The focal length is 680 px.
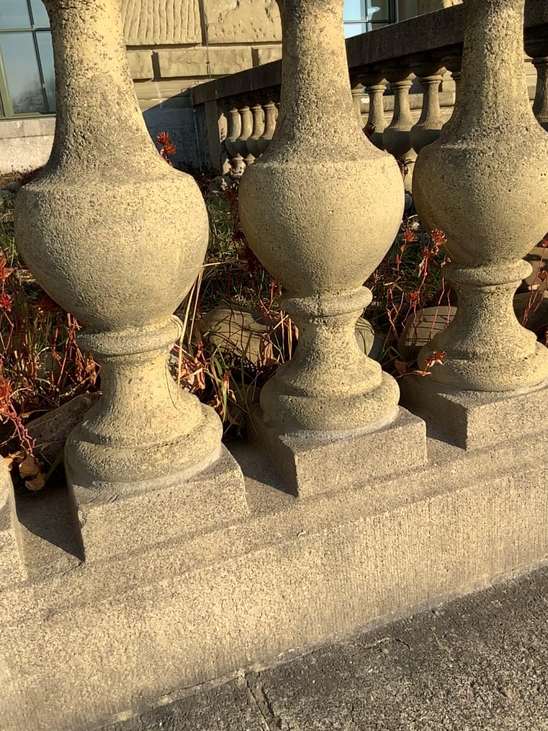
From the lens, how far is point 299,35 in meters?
0.76

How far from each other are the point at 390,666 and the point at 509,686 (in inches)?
5.5

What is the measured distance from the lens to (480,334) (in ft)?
3.14

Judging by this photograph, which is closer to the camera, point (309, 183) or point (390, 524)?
point (309, 183)

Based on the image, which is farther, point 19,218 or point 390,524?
point 390,524

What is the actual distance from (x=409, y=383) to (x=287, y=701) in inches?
18.2

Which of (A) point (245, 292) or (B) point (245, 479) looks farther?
(A) point (245, 292)

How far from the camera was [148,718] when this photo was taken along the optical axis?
79 cm

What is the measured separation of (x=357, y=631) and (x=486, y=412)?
34 cm

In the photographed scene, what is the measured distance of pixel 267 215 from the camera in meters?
0.79

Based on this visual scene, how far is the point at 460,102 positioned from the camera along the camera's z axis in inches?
35.7

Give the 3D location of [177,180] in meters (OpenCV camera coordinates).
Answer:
(-0.10, -0.20, 0.72)

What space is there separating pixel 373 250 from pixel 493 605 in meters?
0.51

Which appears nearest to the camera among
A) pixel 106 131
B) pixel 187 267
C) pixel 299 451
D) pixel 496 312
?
pixel 106 131

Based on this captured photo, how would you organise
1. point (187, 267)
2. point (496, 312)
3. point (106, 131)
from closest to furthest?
point (106, 131) < point (187, 267) < point (496, 312)

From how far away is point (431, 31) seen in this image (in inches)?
117

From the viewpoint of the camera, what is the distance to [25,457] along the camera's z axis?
0.84 meters

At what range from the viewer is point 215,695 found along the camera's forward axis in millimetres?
817

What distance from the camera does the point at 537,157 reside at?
2.80 feet

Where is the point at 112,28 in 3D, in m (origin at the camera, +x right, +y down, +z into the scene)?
(-0.16, -0.33, 0.67)

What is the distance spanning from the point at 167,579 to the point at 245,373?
34 centimetres

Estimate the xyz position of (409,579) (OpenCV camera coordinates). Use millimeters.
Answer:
(181, 287, 922)

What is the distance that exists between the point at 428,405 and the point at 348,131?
16.4 inches
